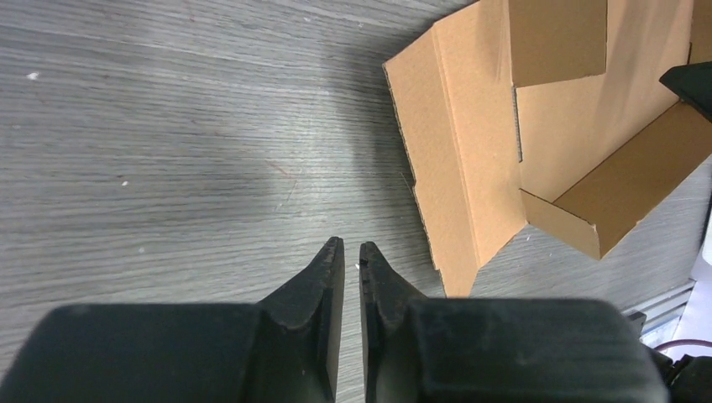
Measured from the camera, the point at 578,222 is 24.1 cm away.
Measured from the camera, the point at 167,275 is 16.5 cm away.
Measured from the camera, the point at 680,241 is 53.4 cm away.
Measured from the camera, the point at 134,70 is 13.7 cm away.
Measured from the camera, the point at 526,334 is 3.2 cm away.
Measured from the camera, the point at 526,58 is 23.0 cm away.
